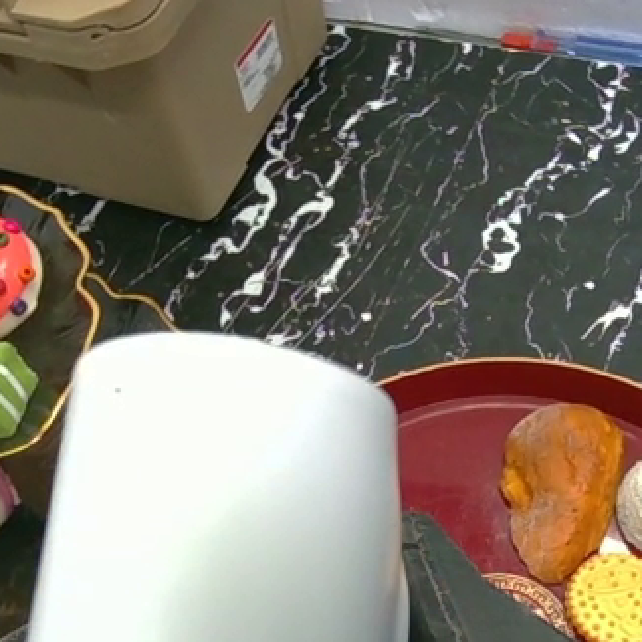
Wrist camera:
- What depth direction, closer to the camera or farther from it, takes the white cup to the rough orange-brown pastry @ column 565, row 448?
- farther
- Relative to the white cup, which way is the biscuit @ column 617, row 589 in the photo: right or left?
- right
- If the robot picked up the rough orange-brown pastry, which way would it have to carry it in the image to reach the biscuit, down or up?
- down
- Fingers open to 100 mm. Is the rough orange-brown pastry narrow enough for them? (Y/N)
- Y
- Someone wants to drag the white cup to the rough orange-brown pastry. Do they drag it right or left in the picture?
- right
